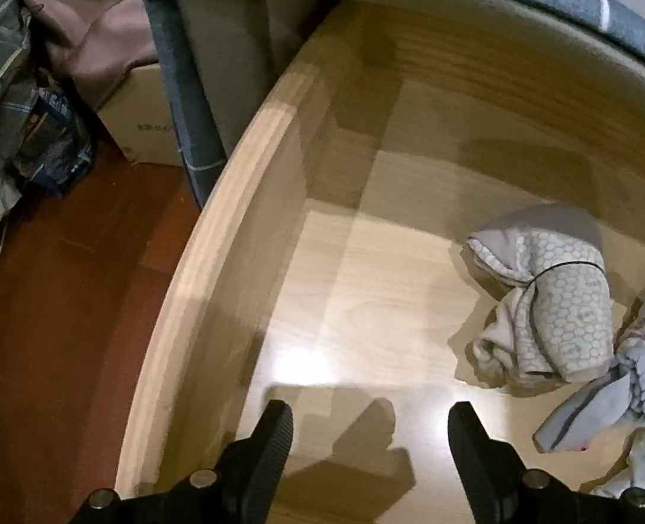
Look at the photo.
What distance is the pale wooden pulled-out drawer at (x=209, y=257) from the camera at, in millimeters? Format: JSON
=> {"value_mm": 115}
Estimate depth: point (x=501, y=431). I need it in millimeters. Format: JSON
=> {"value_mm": 156}
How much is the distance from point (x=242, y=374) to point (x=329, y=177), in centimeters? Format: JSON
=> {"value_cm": 12.1}
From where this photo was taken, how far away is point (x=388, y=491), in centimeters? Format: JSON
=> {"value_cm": 14.8}
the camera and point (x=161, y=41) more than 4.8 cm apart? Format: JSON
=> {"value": true}
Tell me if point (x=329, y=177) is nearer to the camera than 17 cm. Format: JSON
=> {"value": false}
